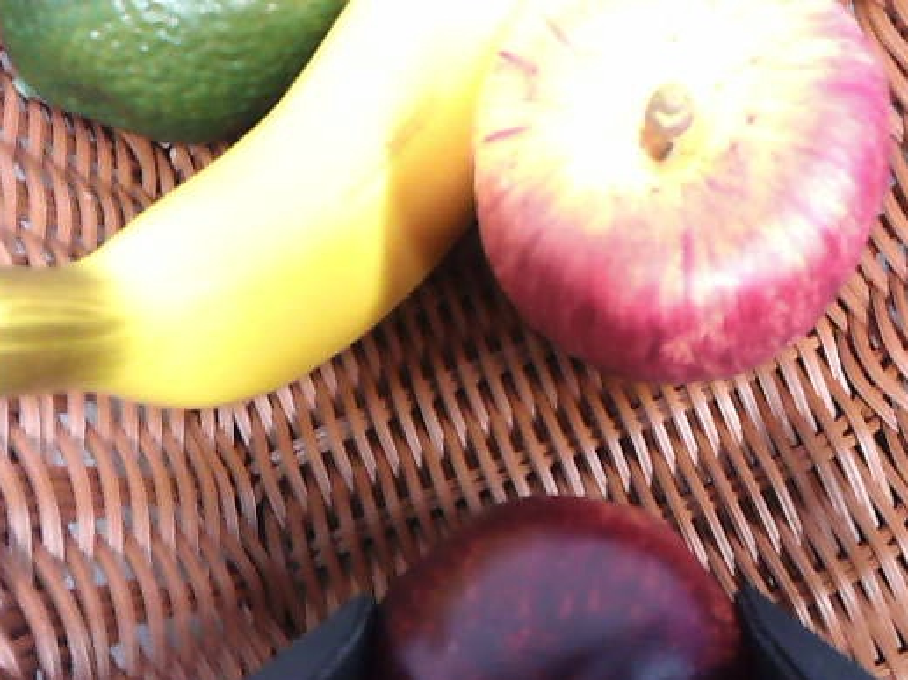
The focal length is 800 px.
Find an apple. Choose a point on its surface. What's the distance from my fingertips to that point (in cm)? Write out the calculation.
Where the fingertips would meet: at (565, 614), depth ≈ 12.3 cm
Apple: at (685, 176), depth ≈ 11.8 cm
Forward = object depth − fingertip depth = 11.8 − 12.3 = -0.5 cm
Right of the fingertips ≈ 1.8 cm
Down from the fingertips ≈ -6.6 cm
Distance = √(forward² + right² + down²) = √((-0.5)² + 1.8² + (-6.6)²) = 6.9 cm
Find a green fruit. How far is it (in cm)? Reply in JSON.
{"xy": [162, 60], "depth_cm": 15.7}
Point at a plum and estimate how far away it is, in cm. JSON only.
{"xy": [562, 668], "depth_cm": 9.9}
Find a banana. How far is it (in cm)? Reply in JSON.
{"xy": [250, 264], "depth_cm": 13.0}
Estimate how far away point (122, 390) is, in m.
0.123
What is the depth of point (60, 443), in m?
0.139
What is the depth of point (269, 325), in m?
0.135
